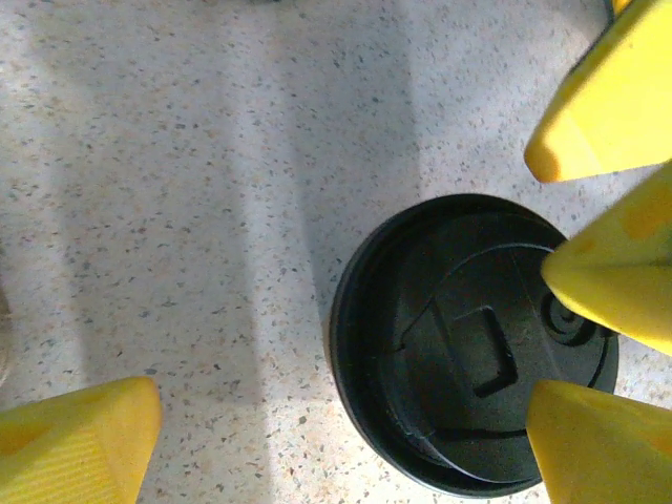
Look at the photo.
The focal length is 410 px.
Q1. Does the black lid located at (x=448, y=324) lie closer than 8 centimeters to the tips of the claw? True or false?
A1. true

